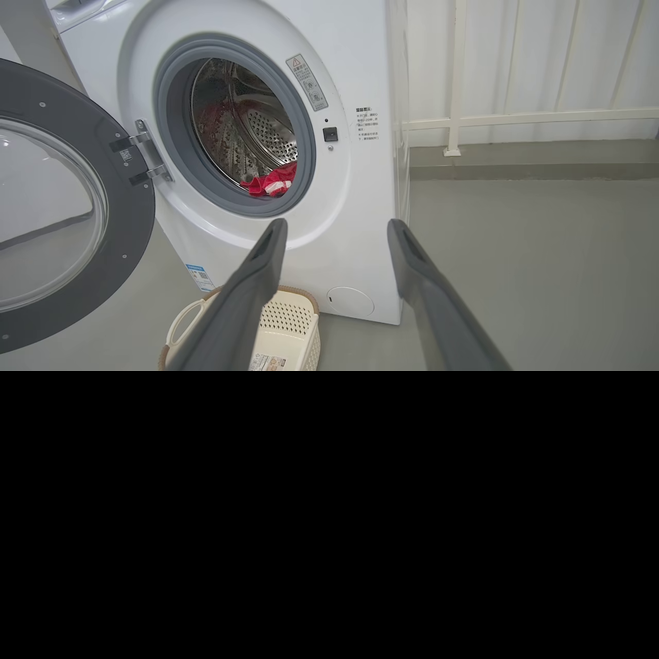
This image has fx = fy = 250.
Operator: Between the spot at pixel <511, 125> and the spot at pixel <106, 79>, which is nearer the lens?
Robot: The spot at pixel <106, 79>.
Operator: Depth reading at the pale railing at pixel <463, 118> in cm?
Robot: 98.0 cm.
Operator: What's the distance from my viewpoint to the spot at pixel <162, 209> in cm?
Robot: 57.4 cm.
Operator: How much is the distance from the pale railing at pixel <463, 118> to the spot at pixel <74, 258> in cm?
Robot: 119.2 cm.
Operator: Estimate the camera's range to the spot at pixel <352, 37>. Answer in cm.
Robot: 29.1 cm.
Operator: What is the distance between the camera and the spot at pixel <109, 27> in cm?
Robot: 38.2 cm.
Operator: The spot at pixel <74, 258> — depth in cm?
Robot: 41.8 cm.
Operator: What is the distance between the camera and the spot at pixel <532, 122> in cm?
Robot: 91.3 cm.
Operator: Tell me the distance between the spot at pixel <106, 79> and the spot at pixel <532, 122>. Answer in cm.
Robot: 126.0 cm.
